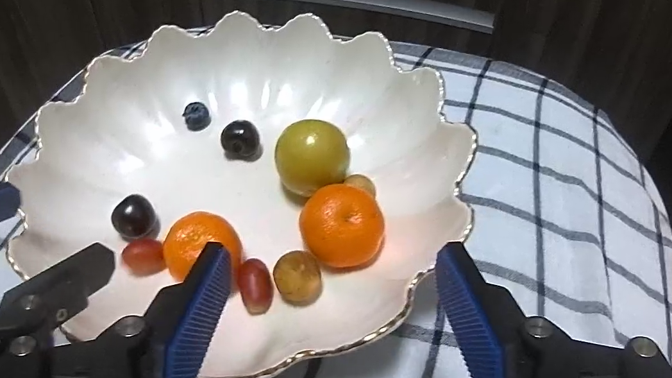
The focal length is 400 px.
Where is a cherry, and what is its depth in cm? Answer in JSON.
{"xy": [240, 139], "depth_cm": 27.4}
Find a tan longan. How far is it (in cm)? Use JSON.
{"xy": [297, 276], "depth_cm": 19.6}
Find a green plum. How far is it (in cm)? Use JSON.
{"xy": [311, 154], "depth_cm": 23.4}
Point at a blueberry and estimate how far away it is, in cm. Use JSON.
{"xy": [197, 115], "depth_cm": 30.2}
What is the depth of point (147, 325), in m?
0.073
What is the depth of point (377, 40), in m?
0.298
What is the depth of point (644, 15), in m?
0.502
